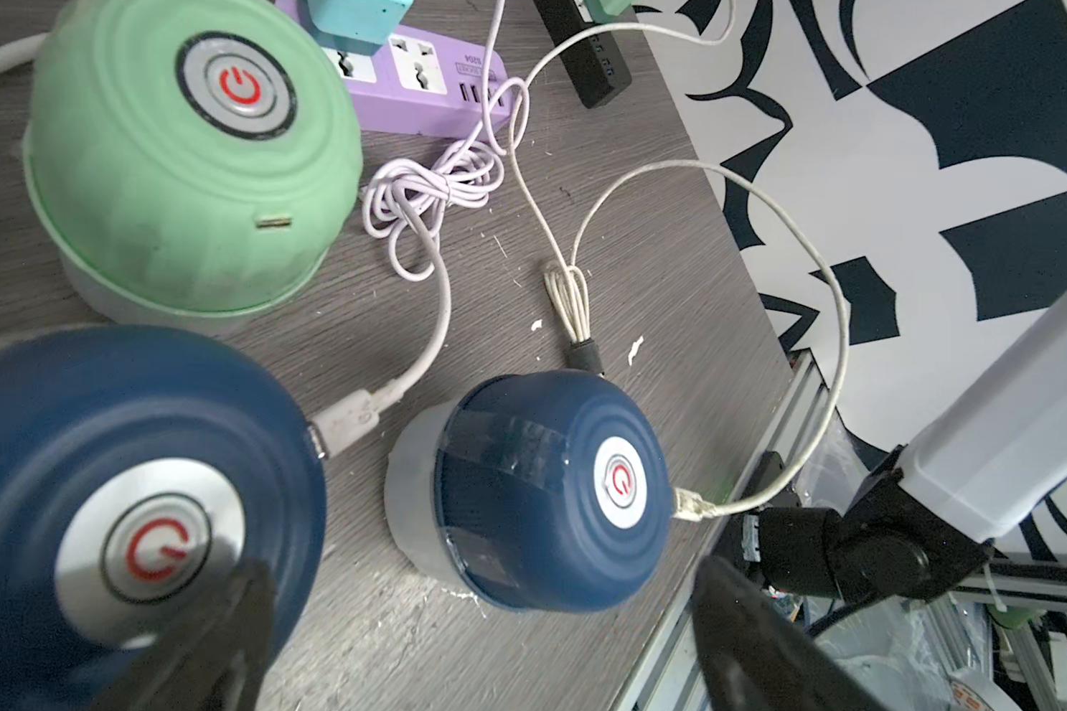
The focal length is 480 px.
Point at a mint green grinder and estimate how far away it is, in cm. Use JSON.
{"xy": [156, 199], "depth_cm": 11.3}
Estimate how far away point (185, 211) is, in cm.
11.5
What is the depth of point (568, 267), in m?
0.342
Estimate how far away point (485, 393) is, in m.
0.203
